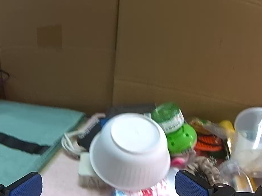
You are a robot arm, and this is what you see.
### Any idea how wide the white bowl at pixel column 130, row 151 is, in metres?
0.106 m

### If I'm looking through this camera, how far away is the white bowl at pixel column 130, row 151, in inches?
9.8 in

